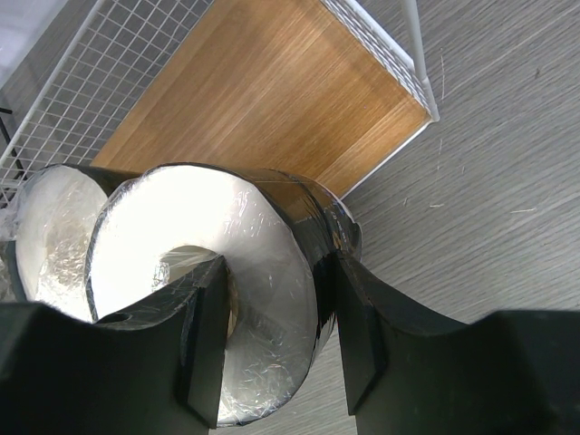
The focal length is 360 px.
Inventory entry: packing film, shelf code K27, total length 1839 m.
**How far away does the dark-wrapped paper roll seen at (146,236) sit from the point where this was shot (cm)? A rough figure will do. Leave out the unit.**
13

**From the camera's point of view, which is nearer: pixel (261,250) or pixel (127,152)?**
pixel (261,250)

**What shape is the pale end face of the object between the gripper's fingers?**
a round ring

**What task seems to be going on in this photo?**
gripping a plastic-wrapped roll

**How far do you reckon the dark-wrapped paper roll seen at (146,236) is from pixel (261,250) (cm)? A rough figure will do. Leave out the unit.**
5

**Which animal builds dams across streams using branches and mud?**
the beaver

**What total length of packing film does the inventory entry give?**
The entry gives a total length of 1839 m.

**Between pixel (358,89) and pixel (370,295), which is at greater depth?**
pixel (358,89)

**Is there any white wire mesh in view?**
Yes, there is white wire mesh in view.

